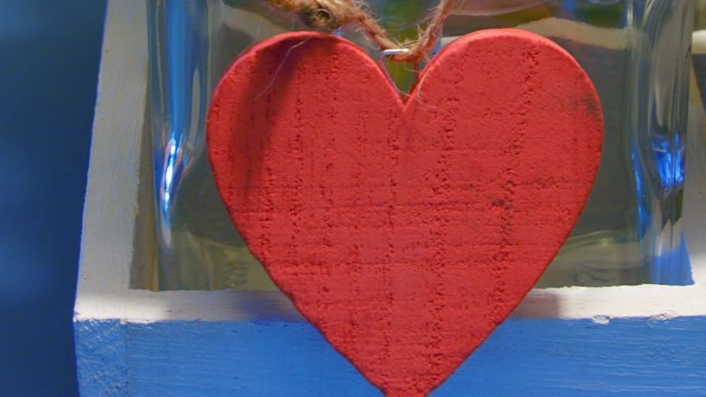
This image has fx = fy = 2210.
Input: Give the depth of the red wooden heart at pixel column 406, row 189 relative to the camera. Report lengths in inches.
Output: about 11.4 in
